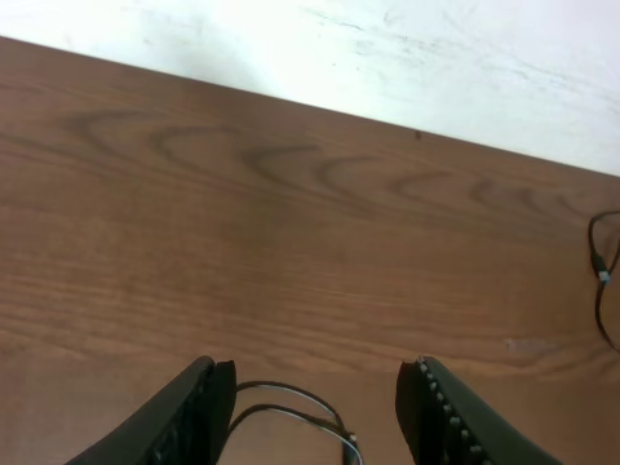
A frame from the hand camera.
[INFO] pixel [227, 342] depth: 433 mm
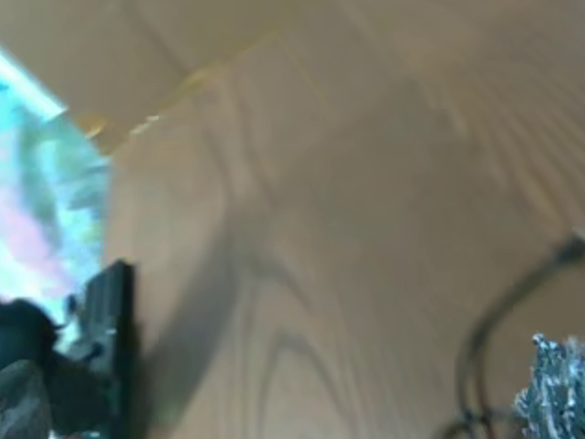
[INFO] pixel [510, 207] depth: 446 mm
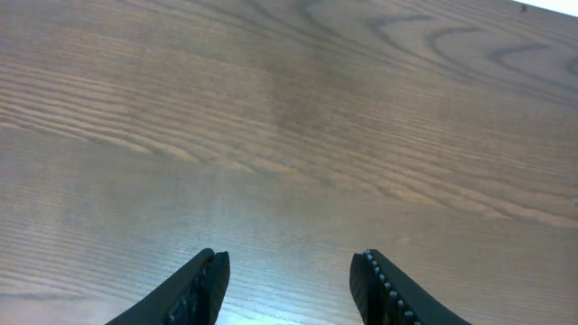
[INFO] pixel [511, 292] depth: 407 mm
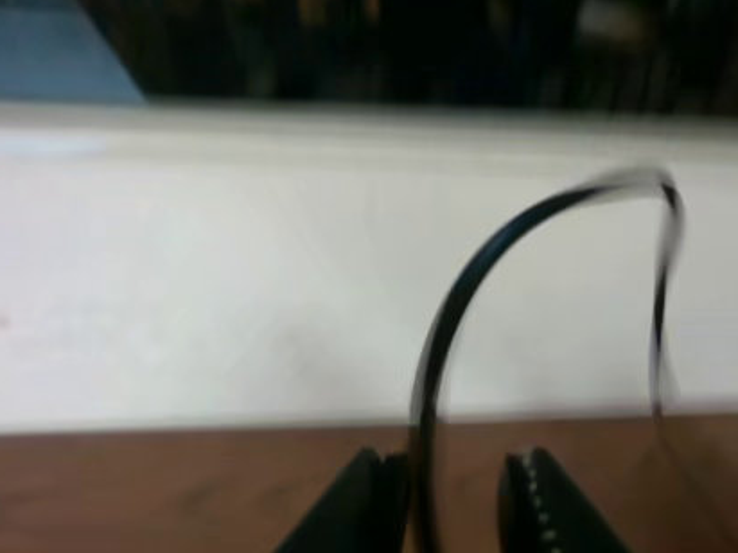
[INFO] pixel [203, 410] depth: 718 mm
